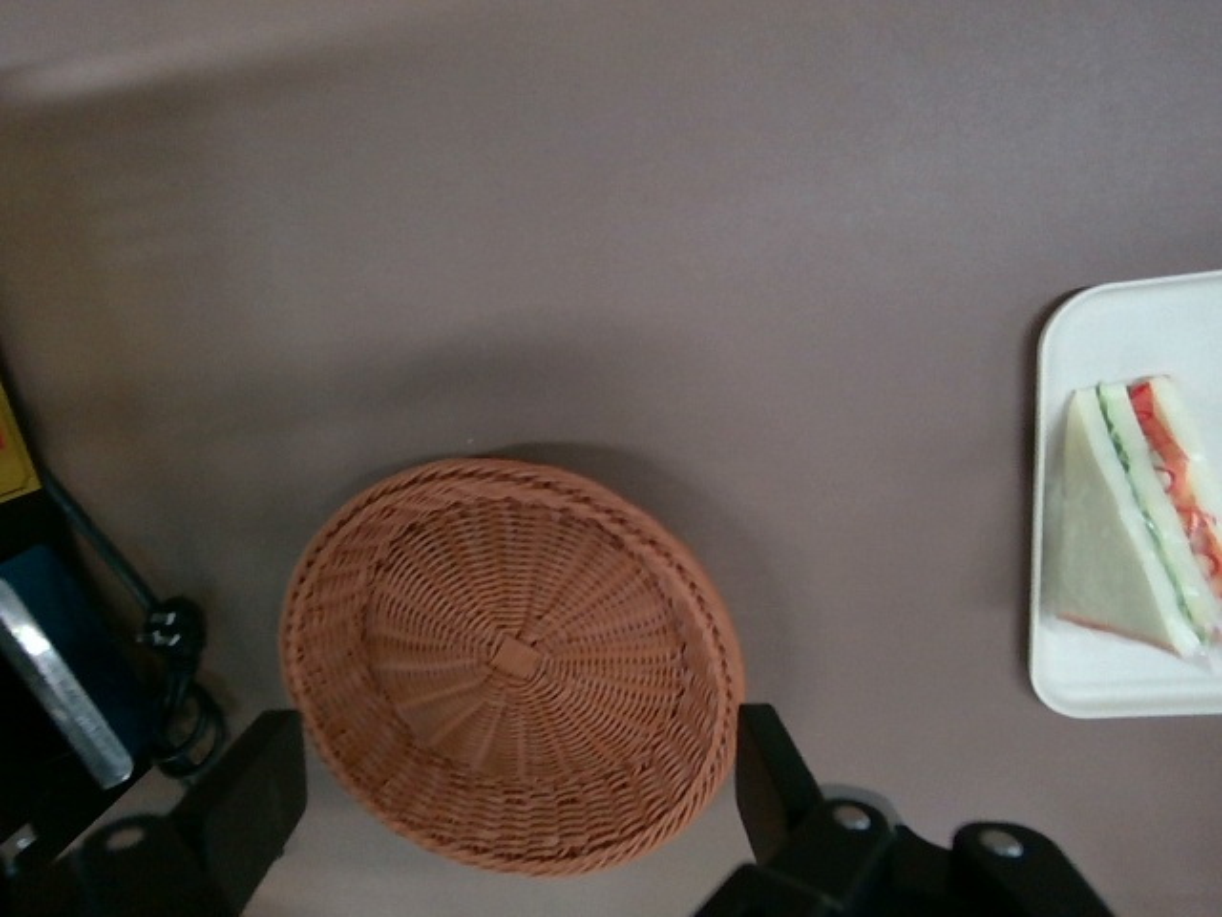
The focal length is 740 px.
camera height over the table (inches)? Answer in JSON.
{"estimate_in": 17.1}

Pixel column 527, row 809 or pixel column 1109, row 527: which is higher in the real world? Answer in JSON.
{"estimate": "pixel column 1109, row 527"}

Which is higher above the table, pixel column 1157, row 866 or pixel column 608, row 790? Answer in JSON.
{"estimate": "pixel column 608, row 790"}

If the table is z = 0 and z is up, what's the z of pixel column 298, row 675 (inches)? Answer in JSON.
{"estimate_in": 2.1}

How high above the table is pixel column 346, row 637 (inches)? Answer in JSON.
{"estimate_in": 0.9}

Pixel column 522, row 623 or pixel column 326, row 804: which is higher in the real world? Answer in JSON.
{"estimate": "pixel column 522, row 623"}

